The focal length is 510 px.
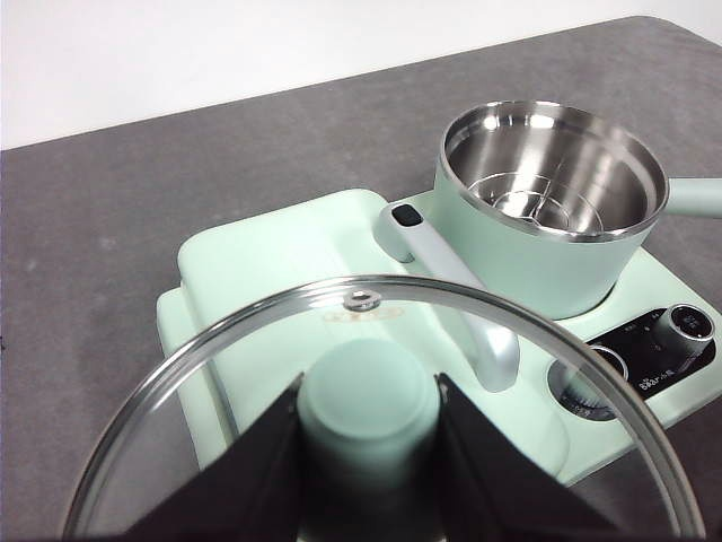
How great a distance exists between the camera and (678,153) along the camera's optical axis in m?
0.625

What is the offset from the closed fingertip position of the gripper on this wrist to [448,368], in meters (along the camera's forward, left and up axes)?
(0.167, -0.046, -0.030)

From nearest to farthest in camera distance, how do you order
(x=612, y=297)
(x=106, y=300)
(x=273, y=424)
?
1. (x=273, y=424)
2. (x=612, y=297)
3. (x=106, y=300)

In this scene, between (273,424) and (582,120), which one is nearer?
(273,424)

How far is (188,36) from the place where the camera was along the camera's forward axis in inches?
22.96

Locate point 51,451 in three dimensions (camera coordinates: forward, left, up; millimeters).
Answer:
(345, 213, -121)

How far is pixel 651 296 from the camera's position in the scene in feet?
1.282

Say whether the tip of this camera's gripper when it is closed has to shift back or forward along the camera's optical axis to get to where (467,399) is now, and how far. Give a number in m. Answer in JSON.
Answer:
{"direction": "back", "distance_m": 0.028}

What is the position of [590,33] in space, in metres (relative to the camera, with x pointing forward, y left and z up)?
(0.849, -0.364, 0.393)

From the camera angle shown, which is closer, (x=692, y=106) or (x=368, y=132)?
(x=368, y=132)

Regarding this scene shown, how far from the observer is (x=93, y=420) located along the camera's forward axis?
0.362 metres

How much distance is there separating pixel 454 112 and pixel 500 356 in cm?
46.3

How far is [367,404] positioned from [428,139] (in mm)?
554

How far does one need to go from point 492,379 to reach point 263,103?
0.507m

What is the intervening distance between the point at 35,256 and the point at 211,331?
0.388 meters

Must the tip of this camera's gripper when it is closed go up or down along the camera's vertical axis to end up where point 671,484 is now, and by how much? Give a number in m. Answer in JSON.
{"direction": "down", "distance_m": 0.028}

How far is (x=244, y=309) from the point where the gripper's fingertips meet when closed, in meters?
0.062

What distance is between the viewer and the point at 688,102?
711 millimetres

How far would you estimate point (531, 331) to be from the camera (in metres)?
0.175

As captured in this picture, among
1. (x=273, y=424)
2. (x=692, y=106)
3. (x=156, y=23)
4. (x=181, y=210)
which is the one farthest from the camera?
(x=692, y=106)

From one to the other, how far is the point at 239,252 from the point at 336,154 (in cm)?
26.5

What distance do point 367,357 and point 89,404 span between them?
0.335 m

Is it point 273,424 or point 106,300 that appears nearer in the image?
point 273,424

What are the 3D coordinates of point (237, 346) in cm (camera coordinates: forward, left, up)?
(30.9, 8.0, -4.5)

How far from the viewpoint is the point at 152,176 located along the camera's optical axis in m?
0.549

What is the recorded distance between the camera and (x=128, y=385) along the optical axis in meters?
0.381

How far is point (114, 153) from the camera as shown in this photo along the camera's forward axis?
0.574m
